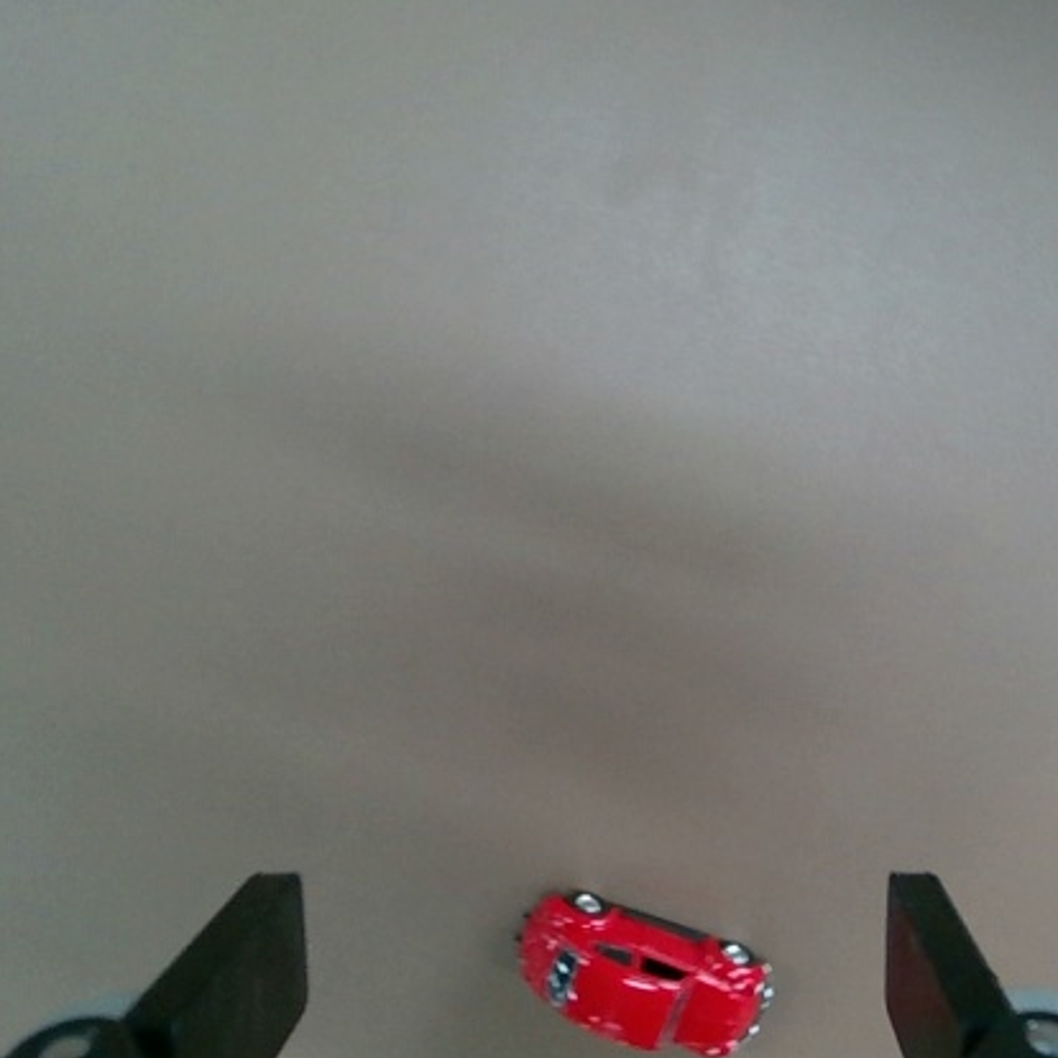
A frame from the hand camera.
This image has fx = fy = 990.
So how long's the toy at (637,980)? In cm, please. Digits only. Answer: 10.7
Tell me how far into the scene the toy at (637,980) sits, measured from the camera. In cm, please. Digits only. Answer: 40.0
